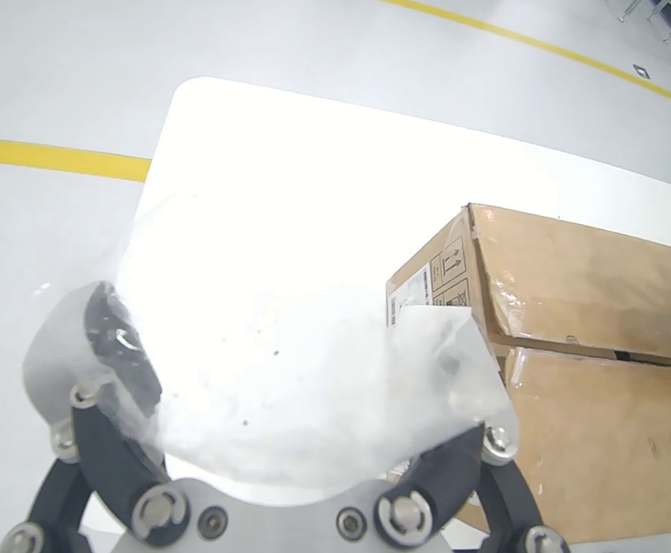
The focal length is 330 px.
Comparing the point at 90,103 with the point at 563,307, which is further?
the point at 90,103

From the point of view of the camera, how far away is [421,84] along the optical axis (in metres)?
1.68

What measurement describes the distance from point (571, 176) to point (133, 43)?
1676mm

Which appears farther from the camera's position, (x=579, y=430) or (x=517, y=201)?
(x=517, y=201)

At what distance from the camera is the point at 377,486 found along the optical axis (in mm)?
64

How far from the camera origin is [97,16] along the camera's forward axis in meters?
1.31

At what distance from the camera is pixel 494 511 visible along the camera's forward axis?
0.08m

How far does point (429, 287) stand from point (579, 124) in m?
2.16

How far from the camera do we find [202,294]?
0.35 m

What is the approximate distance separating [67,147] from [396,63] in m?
1.53

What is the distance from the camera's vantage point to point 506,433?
88mm

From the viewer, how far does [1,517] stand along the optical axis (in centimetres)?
57.9

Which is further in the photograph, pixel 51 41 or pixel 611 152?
pixel 611 152

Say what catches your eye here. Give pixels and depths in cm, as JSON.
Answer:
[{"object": "box", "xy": [595, 406], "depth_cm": 24.1}]

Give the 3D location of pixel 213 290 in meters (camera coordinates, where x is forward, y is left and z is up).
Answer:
(0.360, 0.140, -0.016)

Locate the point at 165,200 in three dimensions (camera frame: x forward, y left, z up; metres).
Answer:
(0.385, 0.213, 0.097)

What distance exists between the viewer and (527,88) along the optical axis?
191.4cm

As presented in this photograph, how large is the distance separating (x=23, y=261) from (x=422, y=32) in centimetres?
217.5
